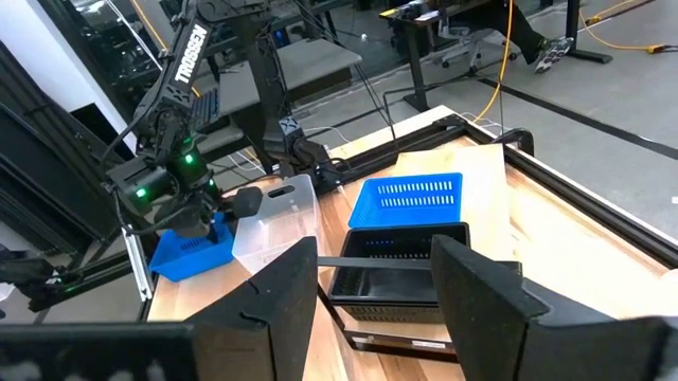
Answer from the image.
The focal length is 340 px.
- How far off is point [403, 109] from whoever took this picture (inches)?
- Roughly 121.0in.
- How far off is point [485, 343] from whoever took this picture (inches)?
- Roughly 2.9in.
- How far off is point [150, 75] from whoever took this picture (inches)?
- Roughly 138.6in.
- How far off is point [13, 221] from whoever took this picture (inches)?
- Roughly 92.2in.
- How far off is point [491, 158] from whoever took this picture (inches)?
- Roughly 24.3in.
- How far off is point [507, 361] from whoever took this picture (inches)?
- Roughly 2.6in.
